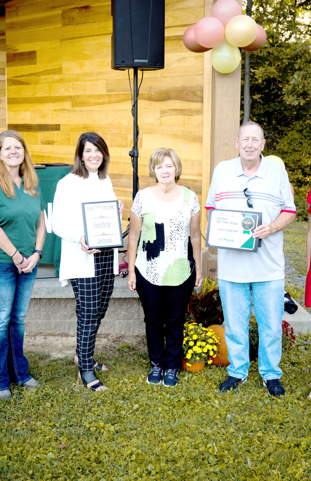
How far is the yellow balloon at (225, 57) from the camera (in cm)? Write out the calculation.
Opposite edges: (237, 47), (215, 69)
Physical size ≈ 29.3 cm
Size in the image = √((237 - 215)² + (69 - 47)²) = 31 px
Focal length ≈ 400 px
Distance = focal length · physical size / size in the image = 400 · 29.3 / 31 = 378.1 cm
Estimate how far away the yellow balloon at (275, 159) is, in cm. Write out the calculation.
Opposite edges: (265, 156), (285, 167)
Physical size ≈ 20.6 cm
Size in the image = √((285 - 265)² + (167 - 156)²) = 23 px
Distance = focal length · physical size / size in the image = 400 · 20.6 / 23 = 358.3 cm
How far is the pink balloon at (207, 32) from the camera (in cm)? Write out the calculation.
Opposite edges: (209, 16), (209, 48)
Physical size ≈ 28.2 cm
Size in the image = 48 - 16 = 32 px
Distance = focal length · physical size / size in the image = 400 · 28.2 / 32 = 352.5 cm
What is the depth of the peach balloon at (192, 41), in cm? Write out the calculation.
Opposite edges: (189, 26), (204, 52)
Physical size ≈ 28.6 cm
Size in the image = √((204 - 189)² + (52 - 26)²) = 30 px
Distance = focal length · physical size / size in the image = 400 · 28.6 / 30 = 381.3 cm
